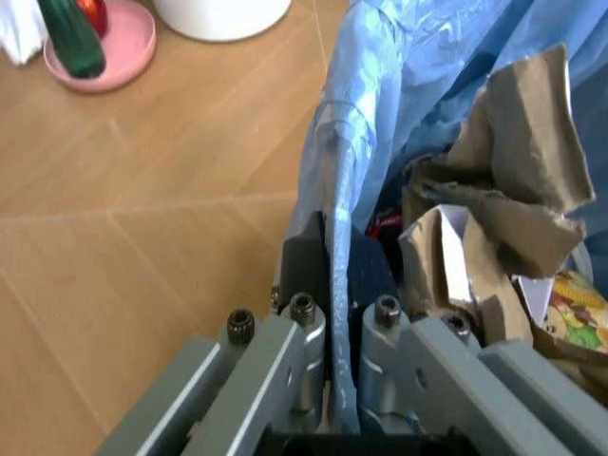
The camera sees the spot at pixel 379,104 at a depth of 13.9 centimetres.
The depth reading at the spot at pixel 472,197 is 15.6 centimetres.
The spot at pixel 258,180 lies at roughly 51.7 centimetres from the camera.
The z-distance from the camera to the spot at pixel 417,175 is 19.3 centimetres.
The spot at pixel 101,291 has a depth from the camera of 42.5 centimetres.
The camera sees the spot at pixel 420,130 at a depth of 20.3 centimetres.
